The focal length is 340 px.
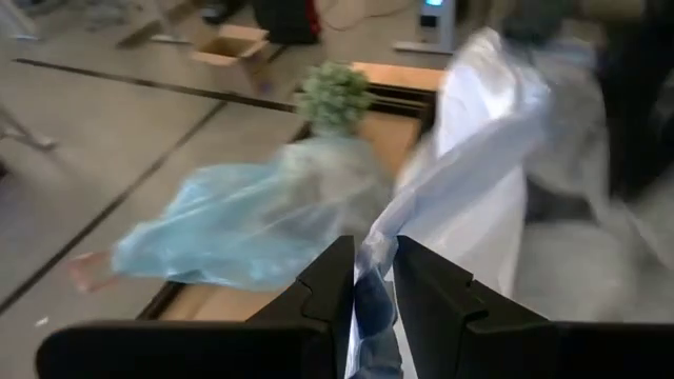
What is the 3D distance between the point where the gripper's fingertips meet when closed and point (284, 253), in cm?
37.7

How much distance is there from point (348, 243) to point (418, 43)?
8.239 ft

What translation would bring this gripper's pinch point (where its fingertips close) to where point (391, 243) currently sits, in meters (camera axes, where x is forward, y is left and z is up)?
(-0.011, -0.005, 0.004)

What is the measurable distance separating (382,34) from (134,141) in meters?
1.903

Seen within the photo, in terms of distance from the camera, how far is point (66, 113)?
274.9 centimetres

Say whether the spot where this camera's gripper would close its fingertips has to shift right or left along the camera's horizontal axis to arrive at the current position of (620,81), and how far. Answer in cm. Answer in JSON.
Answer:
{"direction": "right", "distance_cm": 14.0}

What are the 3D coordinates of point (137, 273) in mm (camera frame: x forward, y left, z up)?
(483, 288, -115)

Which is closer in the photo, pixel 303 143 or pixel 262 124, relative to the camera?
pixel 303 143

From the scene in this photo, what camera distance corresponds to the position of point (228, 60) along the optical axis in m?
2.149

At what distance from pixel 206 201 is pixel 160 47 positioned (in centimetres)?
338.0

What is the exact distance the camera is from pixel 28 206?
2.057m

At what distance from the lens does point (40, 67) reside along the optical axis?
347.4 cm

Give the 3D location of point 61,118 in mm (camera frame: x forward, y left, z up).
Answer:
(2712, 2233, 596)

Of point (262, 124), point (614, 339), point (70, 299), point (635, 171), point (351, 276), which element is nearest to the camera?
point (614, 339)

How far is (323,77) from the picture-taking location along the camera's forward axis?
0.624 m

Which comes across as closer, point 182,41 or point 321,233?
point 321,233

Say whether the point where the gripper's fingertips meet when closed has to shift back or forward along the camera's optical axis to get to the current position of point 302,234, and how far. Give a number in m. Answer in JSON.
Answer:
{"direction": "forward", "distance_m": 0.349}

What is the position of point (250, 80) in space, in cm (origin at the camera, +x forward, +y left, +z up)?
(221.7, 58.1, 73.0)

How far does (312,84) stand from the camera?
2.079ft

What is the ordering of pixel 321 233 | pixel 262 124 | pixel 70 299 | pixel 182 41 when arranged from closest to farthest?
pixel 321 233
pixel 70 299
pixel 262 124
pixel 182 41

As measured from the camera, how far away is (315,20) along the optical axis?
2.551m

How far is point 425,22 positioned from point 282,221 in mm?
2401

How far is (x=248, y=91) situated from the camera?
2.297m

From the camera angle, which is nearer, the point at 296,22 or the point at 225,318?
the point at 225,318

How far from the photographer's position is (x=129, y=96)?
272.5cm

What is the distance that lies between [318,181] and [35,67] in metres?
4.492

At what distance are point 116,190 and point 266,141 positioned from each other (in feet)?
3.068
